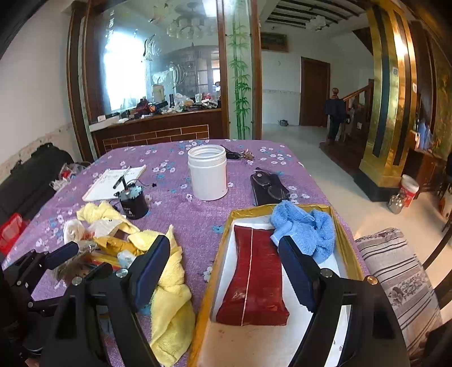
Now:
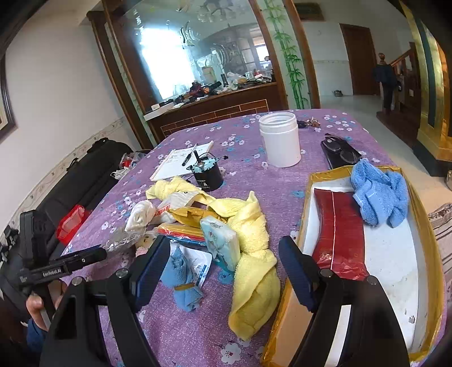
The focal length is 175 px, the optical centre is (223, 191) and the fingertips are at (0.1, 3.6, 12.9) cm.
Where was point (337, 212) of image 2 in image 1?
[254, 250]
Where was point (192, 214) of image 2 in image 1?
[112, 246]
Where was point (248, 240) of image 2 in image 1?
[162, 275]
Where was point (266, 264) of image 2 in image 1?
[181, 298]
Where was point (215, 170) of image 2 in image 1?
[141, 199]
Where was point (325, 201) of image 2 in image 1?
[243, 240]
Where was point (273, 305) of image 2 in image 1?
[190, 337]
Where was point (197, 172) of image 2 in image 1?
[123, 200]
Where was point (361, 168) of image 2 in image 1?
[283, 209]
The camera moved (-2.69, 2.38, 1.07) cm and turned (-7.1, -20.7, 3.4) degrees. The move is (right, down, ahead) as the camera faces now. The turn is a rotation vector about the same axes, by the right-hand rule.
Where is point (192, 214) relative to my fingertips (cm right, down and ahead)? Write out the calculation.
In image 1: (112, 246)
Lens distortion: too large to triangulate
Depth by eye ≈ 23.6 cm
Right of the camera ≈ -4.3 cm
Down from the camera ≈ 3.3 cm
From the fingertips = (right, down, depth) − fingertips = (-4.3, 3.3, 23.6) − (0.1, 3.6, 12.9) = (-4.4, -0.3, 10.7) cm
Between the fingers? no
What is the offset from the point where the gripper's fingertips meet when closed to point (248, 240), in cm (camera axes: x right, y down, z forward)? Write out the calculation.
In image 1: (162, 275)
Lens distortion: too large to triangulate
Depth by eye ≈ 20.9 cm
Right of the camera ≈ 3.1 cm
Down from the camera ≈ 6.1 cm
From the fingertips = (right, down, depth) − fingertips = (3.1, 6.1, 20.9) − (0.1, 3.6, 12.9) = (3.0, 2.5, 8.0) cm
Between the fingers? no
